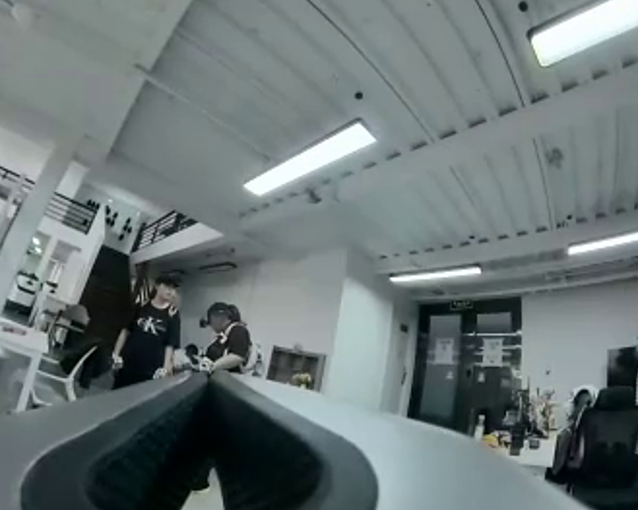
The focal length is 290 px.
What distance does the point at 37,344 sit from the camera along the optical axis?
4.197ft

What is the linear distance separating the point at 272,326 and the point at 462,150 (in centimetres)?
339.1

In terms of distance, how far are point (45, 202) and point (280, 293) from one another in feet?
11.402

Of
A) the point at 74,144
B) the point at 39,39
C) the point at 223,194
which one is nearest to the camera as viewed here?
the point at 39,39

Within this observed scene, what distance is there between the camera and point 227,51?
162.2 centimetres

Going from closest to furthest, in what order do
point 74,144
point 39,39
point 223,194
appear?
point 39,39 → point 74,144 → point 223,194

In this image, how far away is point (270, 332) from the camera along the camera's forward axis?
438.2 cm

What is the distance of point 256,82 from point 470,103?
1.525m

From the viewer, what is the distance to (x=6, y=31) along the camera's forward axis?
1033 mm

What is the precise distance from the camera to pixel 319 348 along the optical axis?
12.594 ft

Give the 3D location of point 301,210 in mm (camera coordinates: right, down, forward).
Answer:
(-177, -480, 3199)

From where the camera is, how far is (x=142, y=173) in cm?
283.3

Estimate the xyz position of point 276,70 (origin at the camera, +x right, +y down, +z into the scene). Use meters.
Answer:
(-0.221, -1.252, 1.789)

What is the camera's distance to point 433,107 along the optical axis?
2.041 metres

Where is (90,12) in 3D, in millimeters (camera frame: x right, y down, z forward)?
(-1367, -1641, 1148)

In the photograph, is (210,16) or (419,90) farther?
(419,90)

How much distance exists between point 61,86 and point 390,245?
438.3 cm

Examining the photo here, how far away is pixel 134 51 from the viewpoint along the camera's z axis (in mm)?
1512

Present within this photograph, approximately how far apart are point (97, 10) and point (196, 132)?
4.397 feet

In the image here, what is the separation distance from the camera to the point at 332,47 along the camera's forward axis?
5.345 ft

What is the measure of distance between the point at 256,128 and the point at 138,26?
1248 millimetres

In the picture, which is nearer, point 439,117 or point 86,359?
point 86,359
